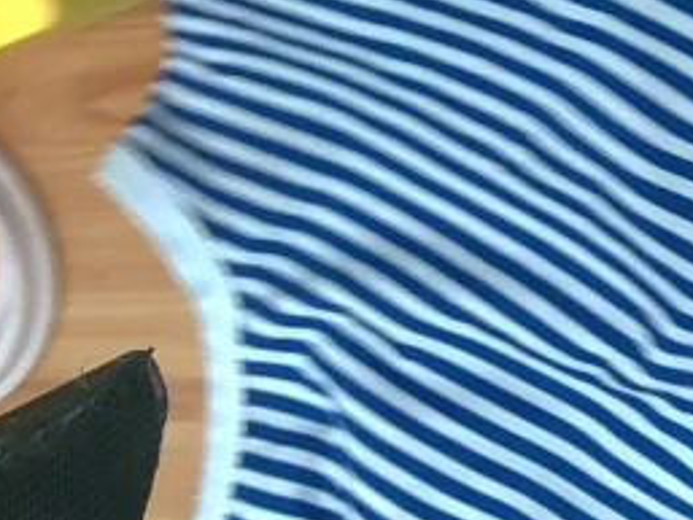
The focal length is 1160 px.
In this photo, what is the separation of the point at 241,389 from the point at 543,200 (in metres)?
0.113

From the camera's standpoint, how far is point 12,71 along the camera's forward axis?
1.246ft

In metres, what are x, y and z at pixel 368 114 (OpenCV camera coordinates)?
(0.007, -0.041, 0.327)

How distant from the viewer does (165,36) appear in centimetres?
35.8

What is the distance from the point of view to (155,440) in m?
0.156

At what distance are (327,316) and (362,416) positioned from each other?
30 millimetres

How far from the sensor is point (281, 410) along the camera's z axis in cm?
35.4

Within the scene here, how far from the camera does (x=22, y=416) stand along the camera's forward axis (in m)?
0.127

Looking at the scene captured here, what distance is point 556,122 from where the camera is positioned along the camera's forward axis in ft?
0.953

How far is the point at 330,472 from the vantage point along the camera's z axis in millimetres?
347

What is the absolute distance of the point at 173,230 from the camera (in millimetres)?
351

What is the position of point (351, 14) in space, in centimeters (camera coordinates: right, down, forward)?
(0.3, -6.5, 31.0)

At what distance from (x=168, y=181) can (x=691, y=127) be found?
155 mm

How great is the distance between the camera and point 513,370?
0.322m

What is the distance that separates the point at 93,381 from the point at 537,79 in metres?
0.176

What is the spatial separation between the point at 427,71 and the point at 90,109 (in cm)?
11.6

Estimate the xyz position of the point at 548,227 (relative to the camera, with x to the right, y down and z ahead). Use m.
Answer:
(0.055, -0.009, 0.305)

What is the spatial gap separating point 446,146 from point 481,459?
0.289 feet
